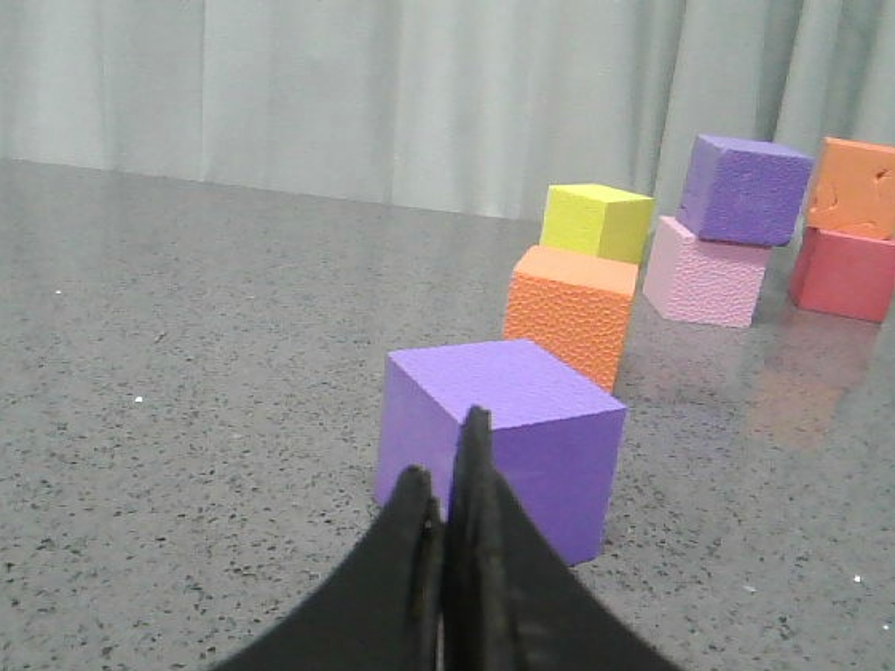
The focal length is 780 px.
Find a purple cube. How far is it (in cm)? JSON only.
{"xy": [559, 423], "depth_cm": 24.0}
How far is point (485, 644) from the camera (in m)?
0.078
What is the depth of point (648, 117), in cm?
76.1
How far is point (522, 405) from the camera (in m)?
0.244
